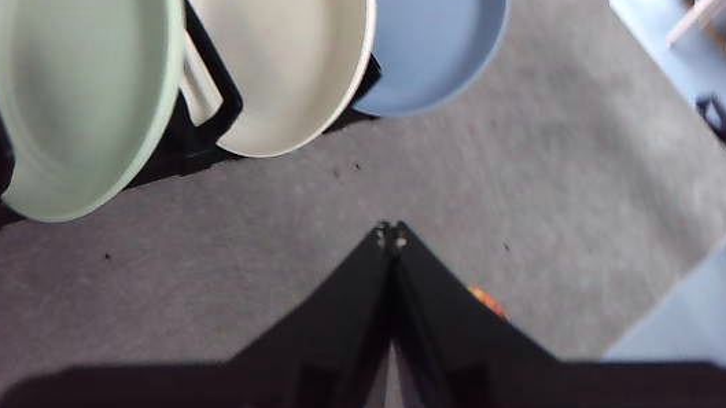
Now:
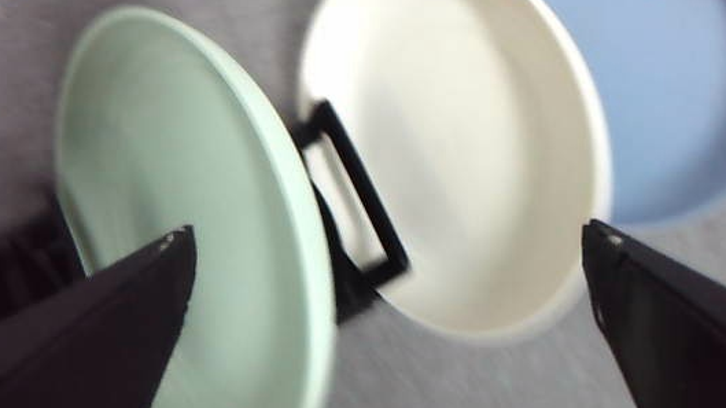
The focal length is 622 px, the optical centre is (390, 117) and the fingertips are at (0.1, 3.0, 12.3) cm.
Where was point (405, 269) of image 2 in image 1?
[239, 110]
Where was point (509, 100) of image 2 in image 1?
out of view
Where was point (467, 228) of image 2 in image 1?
[286, 84]
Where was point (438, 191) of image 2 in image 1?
[266, 62]
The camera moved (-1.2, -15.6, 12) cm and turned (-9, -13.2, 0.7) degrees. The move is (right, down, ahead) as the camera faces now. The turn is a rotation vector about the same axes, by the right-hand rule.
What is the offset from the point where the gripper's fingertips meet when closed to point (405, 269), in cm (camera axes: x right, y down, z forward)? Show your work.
In image 1: (239, 110)
Lens distortion: small
Corrected for the turn = (239, 110) rotated by (9, 13.2, -0.7) degrees = (384, 13)
Disparity in y = 13 - 269 = -256 px
Pixels from centre = 13 - 117 = -104 px
Depth = (focal length * move down - pixels from centre * move ahead) / disparity = (622 * (-15.6) - (-104) * 12) / (-256) = (-9703.2 - (-1248)) / (-256) = -8455.2 / (-256) = 33.0 cm
Right of the camera = (x - centre x) * depth / focal length = (405 - 390) * 33.0 / 622 = 0.8 cm
Down from the camera = (y - centre y) * depth / focal length = (269 - 117) * 33.0 / 622 = 8.1 cm
Offset = (right, down, depth) - fingertips = (0.8, 8.1, 33.0) - (0.1, 3.0, 12.3) = (0.7, 5.1, 20.7) cm
Would the fingertips close on that exact spot? no
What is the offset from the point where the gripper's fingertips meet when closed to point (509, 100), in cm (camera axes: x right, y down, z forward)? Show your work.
In image 1: out of view, so can't triangulate
Depth by eye ≈ 30.4 cm
Right of the camera = (x - centre x) * depth / focal length = (509 - 390) * 30.4 / 622 = 5.8 cm
Down from the camera = (y - centre y) * depth / focal length = (100 - 117) * 30.4 / 622 = -0.8 cm
Offset = (right, down, depth) - fingertips = (5.8, -0.8, 30.4) - (0.1, 3.0, 12.3) = (5.7, -3.8, 18.1) cm
Would the fingertips close on that exact spot? no
